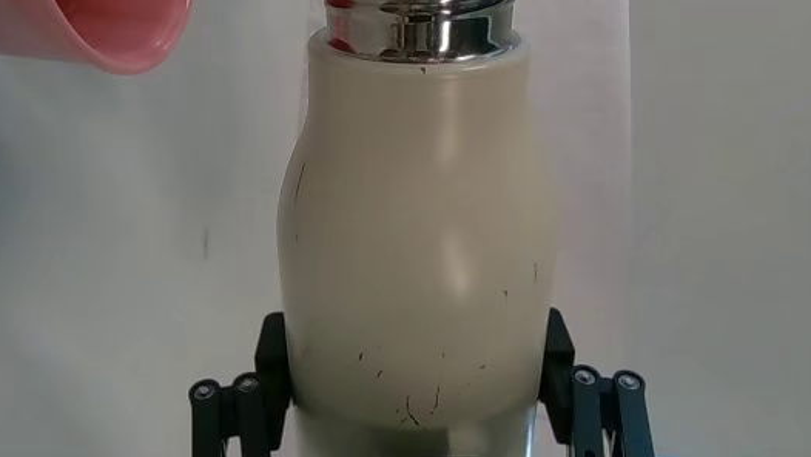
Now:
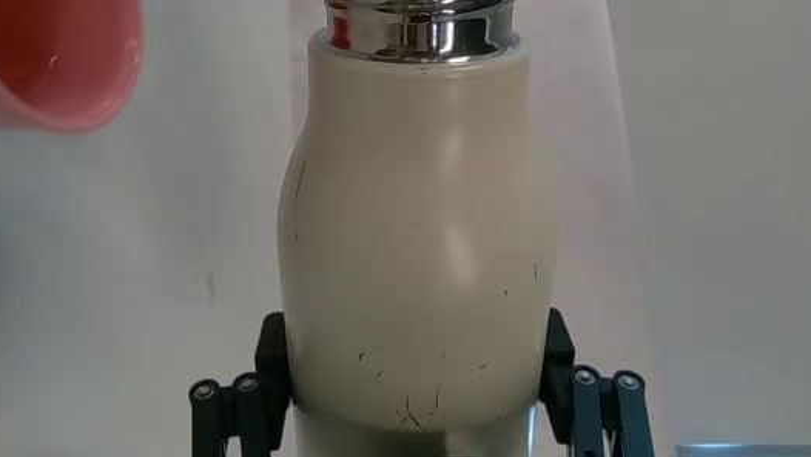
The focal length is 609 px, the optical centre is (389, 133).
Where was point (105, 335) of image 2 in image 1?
[101, 283]
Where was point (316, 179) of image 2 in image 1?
moved
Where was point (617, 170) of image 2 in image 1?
[618, 181]
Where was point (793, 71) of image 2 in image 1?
[800, 105]
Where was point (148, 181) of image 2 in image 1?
[159, 131]
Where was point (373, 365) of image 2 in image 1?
moved
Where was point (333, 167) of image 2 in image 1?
moved
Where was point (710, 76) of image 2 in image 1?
[717, 99]
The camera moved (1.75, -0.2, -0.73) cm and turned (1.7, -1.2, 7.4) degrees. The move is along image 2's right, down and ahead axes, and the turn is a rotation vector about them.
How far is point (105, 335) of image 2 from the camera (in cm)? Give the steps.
Match in image 1: (101, 283)
Lens distortion: small
Corrected for the turn = (101, 283) rotated by (-1.7, 1.2, -7.4) degrees = (137, 336)
Disparity in x = 137 - 105 = 32 px
Pixels from centre = 137 - 389 = -252 px
Depth = (focal length · move right - pixels from centre · move ahead) / disparity = (609 · 1.75 - (-252) · (-0.73)) / 32 = (1065.75 - 183.96) / 32 = 881.79 / 32 = 27.6 cm
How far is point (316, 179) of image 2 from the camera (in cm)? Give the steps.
Match in image 1: it moved, so can't triangulate
Depth ≈ 13.1 cm
